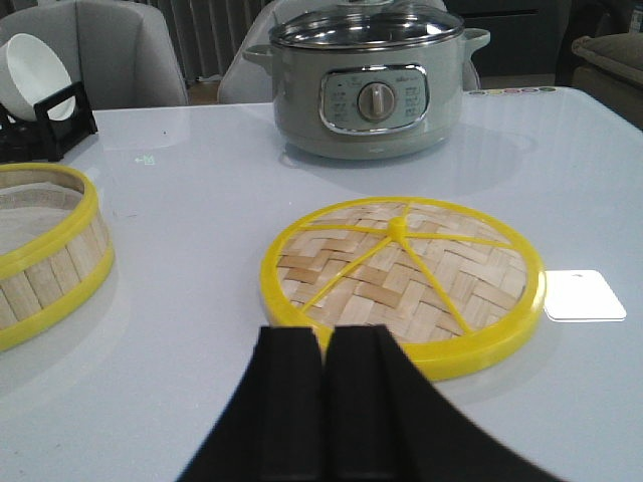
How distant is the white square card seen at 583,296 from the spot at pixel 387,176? 25.9 cm
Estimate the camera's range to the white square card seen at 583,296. 36.9 cm
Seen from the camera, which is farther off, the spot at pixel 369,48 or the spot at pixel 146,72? the spot at pixel 146,72
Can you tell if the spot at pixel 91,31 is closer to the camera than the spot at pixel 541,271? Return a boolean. false
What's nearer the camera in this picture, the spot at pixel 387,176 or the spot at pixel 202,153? the spot at pixel 387,176
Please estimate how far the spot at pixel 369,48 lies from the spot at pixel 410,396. 48.4 cm
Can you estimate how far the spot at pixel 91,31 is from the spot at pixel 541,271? 95.8 cm
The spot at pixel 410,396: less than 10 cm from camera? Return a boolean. true
